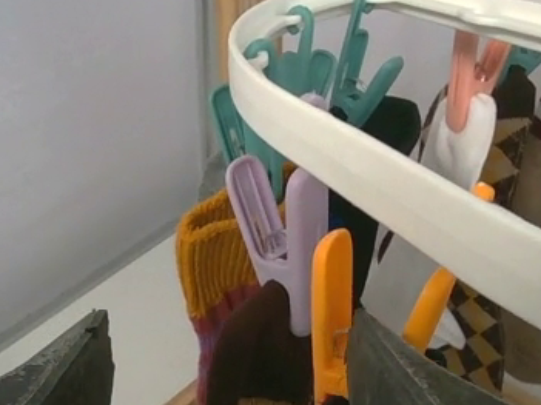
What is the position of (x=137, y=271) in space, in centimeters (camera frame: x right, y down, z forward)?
(-16.0, 8.4, 78.6)

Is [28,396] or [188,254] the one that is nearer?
[28,396]

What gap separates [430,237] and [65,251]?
722mm

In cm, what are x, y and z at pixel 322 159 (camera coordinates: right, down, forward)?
(1.3, -1.1, 17.2)

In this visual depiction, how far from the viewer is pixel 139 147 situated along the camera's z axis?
84.9 cm

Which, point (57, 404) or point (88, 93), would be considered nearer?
point (57, 404)

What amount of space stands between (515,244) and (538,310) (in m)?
0.013

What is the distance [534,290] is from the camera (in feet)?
0.405

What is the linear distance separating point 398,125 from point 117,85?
0.494 metres

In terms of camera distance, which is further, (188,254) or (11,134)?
(11,134)

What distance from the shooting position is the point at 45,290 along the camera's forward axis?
2.626ft

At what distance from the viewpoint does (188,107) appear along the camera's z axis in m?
0.895

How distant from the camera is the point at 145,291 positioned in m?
0.756

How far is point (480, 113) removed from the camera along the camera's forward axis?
0.374 m

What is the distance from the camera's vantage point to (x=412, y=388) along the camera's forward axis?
0.098 meters

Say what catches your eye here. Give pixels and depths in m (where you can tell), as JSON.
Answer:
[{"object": "orange clip", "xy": [330, 296]}, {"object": "hanger", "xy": [535, 264]}, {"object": "lilac clip", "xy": [264, 208], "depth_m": 0.206}]

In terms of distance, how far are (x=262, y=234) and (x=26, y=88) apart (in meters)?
0.551

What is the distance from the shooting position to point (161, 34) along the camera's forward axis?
0.804m
